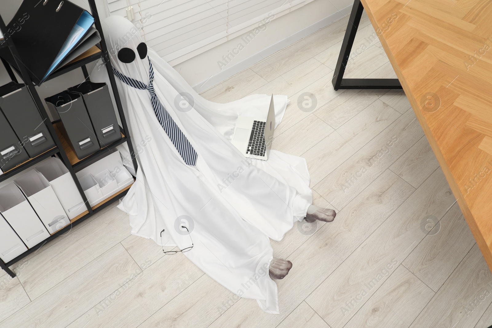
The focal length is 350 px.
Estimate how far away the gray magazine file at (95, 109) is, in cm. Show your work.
Endpoints: (84, 81), (117, 140)
Physical size ≈ 29.6 cm
Size in pixels = sqrt((117 - 84)^2 + (140 - 81)^2) = 68 px
Distance = focal length * physical size / size in pixels = 350 * 29.6 / 68 = 152.4 cm
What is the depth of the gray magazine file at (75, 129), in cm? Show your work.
Endpoints: (60, 92), (89, 155)
Physical size ≈ 29.6 cm
Size in pixels = sqrt((89 - 60)^2 + (155 - 92)^2) = 69 px
Distance = focal length * physical size / size in pixels = 350 * 29.6 / 69 = 150.1 cm
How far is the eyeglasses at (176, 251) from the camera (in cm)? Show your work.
Endpoints: (161, 246), (193, 242)
Physical size ≈ 16.4 cm
Size in pixels = sqrt((193 - 161)^2 + (246 - 242)^2) = 32 px
Distance = focal length * physical size / size in pixels = 350 * 16.4 / 32 = 179.4 cm
